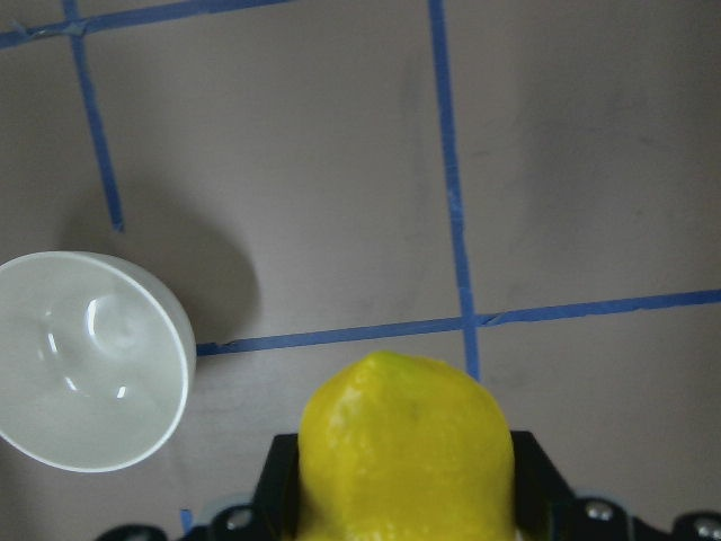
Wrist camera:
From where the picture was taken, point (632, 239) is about 365 mm away.
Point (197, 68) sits 355 mm from the camera.
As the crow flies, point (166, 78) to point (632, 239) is 340 mm.
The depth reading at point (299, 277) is 385 mm.
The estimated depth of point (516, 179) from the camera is 360 mm.
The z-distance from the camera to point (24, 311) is 370 mm.
